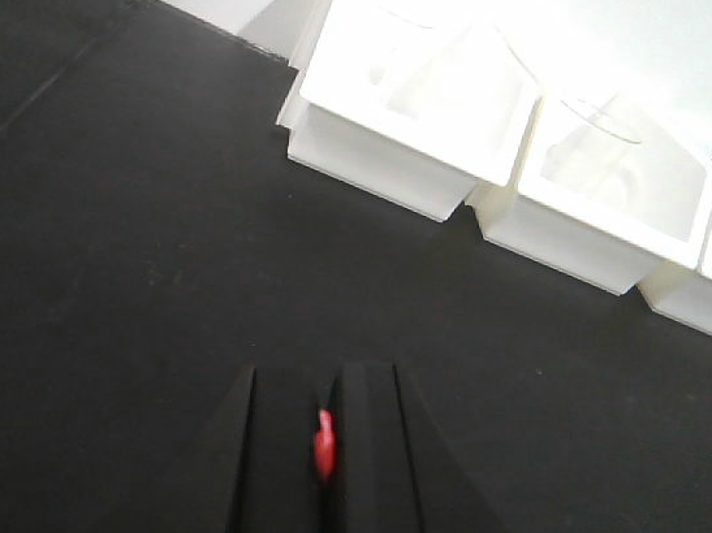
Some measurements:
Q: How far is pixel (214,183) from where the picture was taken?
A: Around 369 mm.
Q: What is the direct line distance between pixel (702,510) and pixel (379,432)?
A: Around 334 mm.
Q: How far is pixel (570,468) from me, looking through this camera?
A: Around 327 mm.
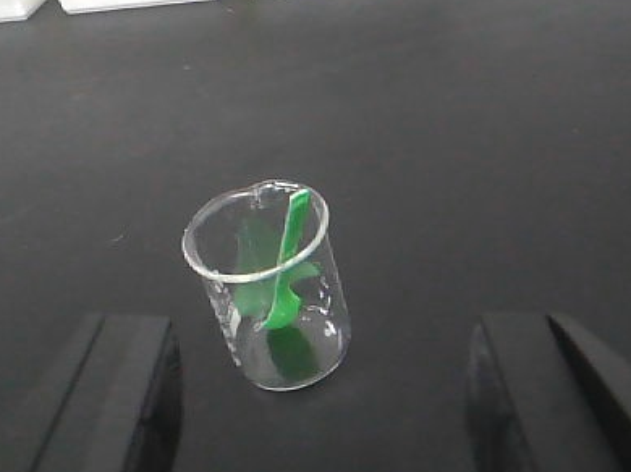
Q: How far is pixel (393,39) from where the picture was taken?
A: Around 475 mm.
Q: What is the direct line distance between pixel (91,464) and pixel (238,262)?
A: Around 201 mm.
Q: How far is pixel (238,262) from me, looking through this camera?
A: Around 283 mm.
